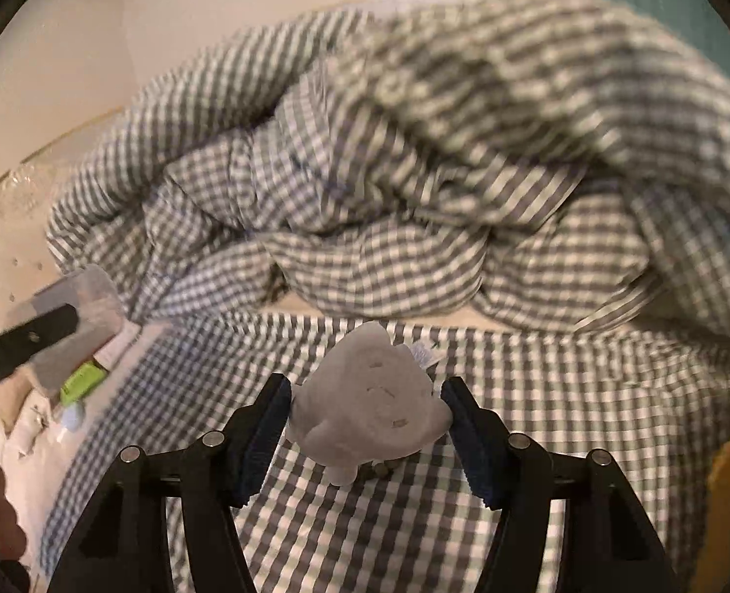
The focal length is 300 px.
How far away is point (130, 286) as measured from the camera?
1.216ft

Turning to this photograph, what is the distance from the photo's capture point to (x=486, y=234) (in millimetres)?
282

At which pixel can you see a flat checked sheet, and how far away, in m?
(539, 414), 0.215 m

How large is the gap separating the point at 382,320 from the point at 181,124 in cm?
33.8

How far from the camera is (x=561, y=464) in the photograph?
2.41 inches

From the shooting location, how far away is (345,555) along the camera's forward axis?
0.528ft

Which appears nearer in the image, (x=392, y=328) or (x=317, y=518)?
(x=317, y=518)

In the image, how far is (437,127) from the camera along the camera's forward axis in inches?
8.05

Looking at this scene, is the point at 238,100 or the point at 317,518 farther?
the point at 238,100

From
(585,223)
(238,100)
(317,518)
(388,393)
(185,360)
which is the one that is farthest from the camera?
(185,360)

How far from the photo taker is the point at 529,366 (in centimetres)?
25.0

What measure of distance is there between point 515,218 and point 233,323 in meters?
0.360

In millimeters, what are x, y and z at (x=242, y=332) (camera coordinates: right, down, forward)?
(-163, 47, 378)

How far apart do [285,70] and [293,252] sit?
0.232 meters

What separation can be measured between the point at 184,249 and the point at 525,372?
0.460 m

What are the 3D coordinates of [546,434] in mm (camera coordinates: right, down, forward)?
(150, 113, 200)

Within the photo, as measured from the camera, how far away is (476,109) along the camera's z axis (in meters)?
0.191

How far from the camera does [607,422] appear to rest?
18.4cm
